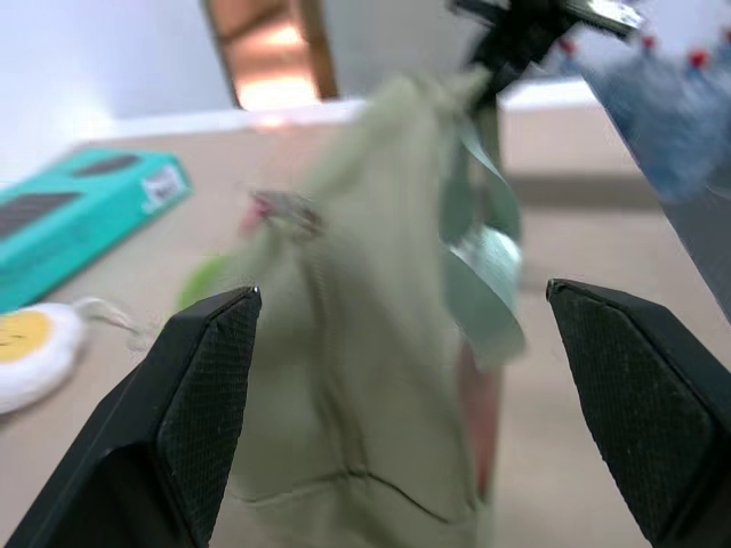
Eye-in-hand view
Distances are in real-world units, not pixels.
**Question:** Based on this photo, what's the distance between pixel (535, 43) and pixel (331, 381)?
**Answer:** The distance is about 0.232 m.

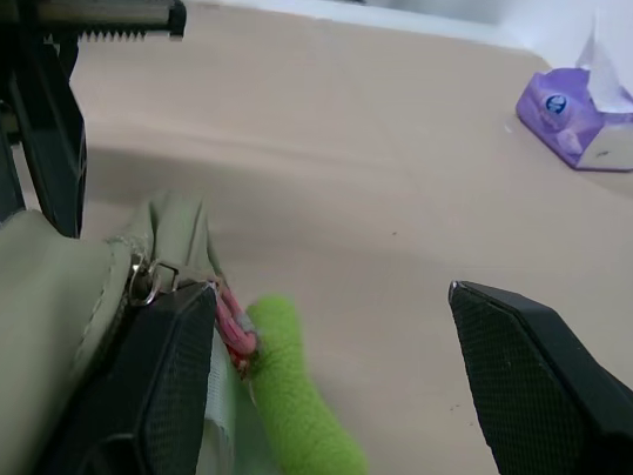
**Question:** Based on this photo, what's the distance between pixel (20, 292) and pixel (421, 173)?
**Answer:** The distance is about 0.390 m.

